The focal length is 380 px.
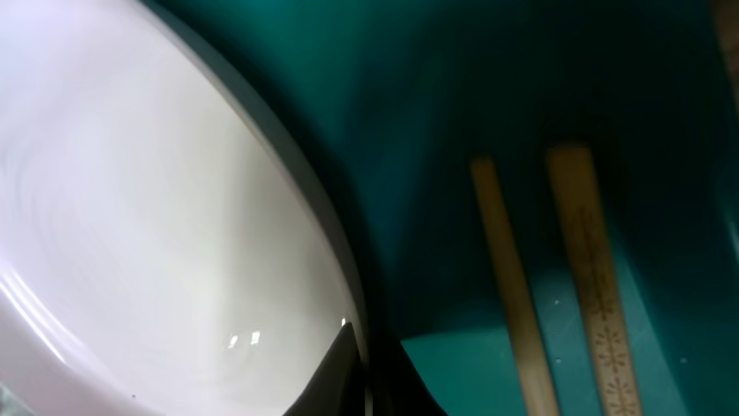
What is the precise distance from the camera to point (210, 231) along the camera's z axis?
106 millimetres

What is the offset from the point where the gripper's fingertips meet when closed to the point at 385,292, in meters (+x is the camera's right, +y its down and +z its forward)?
(0.005, -0.013, 0.001)

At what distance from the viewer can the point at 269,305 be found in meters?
0.110

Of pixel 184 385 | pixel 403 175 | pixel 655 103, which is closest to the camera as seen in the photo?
pixel 655 103

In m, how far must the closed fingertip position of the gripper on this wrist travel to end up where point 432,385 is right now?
0.025

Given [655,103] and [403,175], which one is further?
[403,175]

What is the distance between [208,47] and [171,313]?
3.40 inches

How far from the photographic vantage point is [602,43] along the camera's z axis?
60 mm

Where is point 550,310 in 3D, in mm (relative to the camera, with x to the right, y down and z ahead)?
(40, 23, 81)

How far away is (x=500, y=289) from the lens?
8.2cm

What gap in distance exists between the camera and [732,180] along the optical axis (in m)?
0.061

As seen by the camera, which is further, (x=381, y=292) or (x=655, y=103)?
(x=381, y=292)

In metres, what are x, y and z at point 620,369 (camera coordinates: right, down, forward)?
(0.055, 0.035, 0.080)

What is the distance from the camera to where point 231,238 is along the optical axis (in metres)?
0.105

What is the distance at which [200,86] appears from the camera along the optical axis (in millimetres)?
89

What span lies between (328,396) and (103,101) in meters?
0.097

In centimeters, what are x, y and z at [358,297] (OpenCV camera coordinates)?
(-0.2, 2.2, 9.3)

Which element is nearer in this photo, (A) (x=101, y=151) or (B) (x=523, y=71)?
(B) (x=523, y=71)

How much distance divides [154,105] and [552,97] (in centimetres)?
9.3

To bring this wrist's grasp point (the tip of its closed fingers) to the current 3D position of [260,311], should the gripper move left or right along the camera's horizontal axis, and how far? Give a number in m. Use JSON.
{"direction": "left", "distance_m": 0.031}

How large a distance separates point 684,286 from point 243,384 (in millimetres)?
123

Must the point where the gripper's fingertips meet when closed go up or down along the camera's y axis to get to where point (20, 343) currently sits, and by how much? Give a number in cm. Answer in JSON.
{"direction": "down", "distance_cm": 1.9}

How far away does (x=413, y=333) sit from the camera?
3.85 inches

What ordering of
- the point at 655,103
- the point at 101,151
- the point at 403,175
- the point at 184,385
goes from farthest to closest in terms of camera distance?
the point at 184,385
the point at 101,151
the point at 403,175
the point at 655,103

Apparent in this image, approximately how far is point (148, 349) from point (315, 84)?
4.55 inches

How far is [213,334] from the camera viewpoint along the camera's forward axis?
0.121m

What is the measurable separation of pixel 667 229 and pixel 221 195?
9.9cm
